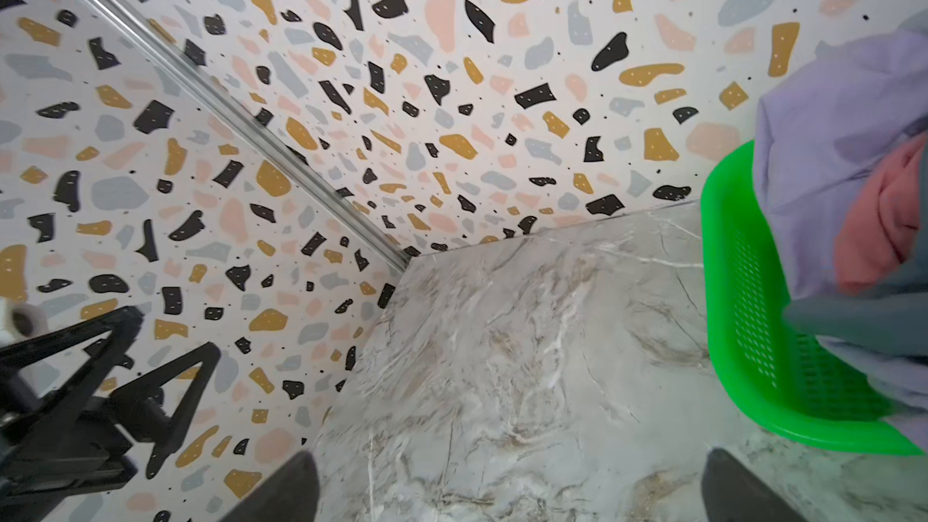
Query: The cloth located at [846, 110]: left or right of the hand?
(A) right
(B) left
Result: A
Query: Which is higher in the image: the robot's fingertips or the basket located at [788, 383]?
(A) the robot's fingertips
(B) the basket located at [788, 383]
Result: B
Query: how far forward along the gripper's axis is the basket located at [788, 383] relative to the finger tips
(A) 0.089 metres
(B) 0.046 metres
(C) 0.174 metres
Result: C
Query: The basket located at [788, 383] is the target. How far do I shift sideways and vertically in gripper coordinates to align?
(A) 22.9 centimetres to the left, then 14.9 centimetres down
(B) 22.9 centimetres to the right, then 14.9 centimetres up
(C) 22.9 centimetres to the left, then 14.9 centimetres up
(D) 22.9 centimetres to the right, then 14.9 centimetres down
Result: D
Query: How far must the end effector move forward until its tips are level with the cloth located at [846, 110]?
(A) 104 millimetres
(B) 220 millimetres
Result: B
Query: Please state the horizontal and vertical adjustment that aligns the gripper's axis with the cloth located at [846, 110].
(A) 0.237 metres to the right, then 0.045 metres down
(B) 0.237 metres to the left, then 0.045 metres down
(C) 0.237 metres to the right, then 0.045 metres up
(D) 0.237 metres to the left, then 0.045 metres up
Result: C
